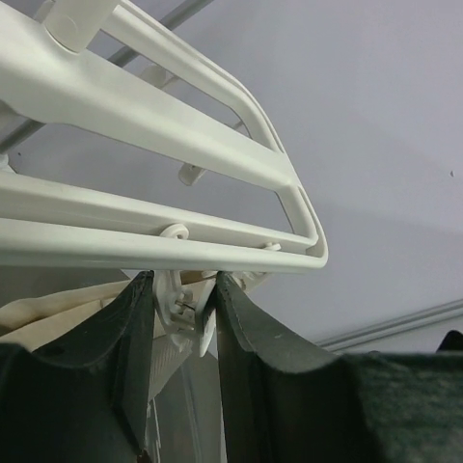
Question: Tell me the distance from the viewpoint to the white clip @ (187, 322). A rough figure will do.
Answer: 5 inches.

